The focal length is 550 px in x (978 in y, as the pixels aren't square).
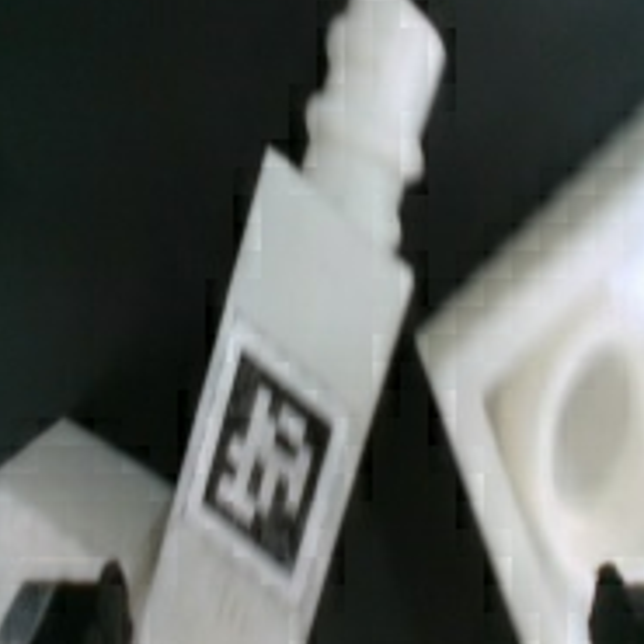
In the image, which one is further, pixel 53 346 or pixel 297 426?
pixel 53 346

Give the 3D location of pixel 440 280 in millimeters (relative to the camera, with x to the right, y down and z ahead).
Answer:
(28, -6, 130)

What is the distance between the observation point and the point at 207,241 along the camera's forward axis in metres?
0.133

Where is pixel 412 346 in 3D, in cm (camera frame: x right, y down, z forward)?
(2.2, 0.3, 13.1)

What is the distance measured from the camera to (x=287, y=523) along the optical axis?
4.19 inches

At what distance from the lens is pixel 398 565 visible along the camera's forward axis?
0.444ft

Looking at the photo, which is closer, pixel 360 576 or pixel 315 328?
pixel 315 328

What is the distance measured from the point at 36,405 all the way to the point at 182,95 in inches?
2.28

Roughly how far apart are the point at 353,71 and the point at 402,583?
7.1cm

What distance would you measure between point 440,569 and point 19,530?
94mm

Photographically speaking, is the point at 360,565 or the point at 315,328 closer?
the point at 315,328

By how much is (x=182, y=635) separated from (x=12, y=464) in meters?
0.043

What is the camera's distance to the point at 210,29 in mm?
130

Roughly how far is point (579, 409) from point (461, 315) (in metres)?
0.033

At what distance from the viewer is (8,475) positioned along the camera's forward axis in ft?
0.375

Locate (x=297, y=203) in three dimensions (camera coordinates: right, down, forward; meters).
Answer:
(-0.005, -0.012, 0.102)

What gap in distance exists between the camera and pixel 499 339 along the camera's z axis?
10.0cm

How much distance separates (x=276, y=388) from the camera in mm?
105

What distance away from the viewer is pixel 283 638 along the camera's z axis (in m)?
0.108

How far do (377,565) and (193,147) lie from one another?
0.073 metres

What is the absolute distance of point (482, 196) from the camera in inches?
5.03
